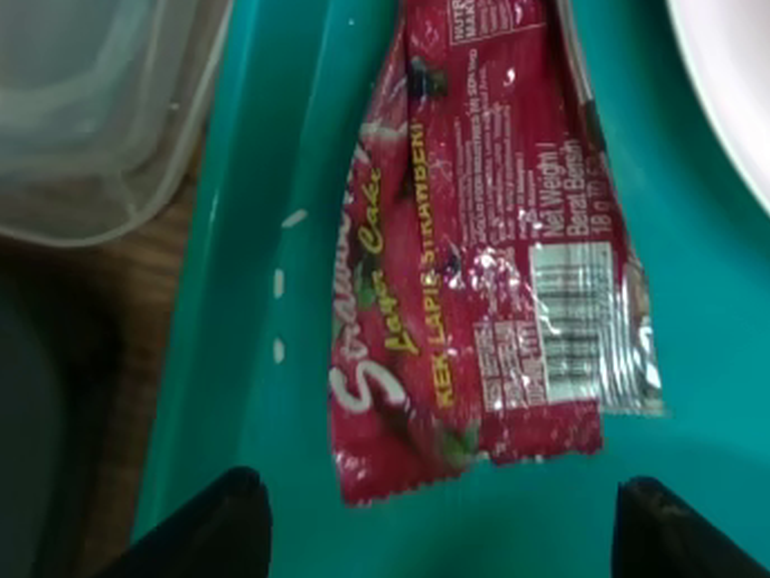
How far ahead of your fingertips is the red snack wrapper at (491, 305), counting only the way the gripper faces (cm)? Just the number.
5.7
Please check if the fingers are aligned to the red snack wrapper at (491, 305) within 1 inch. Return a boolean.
True
